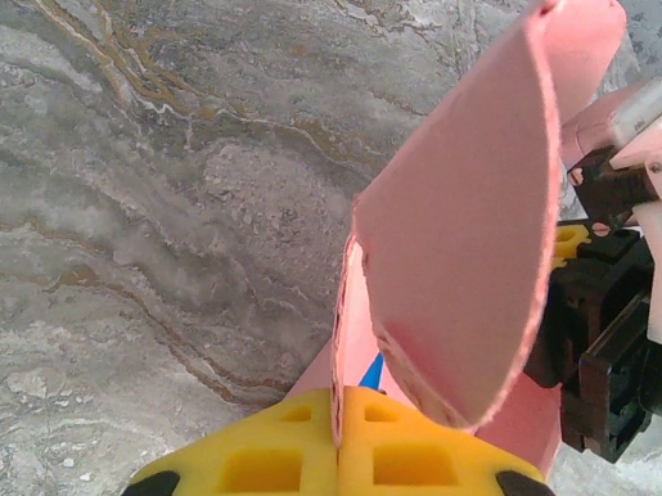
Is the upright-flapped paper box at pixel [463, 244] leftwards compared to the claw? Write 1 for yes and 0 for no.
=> 0
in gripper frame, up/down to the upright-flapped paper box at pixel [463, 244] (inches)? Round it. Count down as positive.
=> -2
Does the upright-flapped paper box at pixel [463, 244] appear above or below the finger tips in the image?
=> above
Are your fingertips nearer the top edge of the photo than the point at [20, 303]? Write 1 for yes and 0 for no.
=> 0
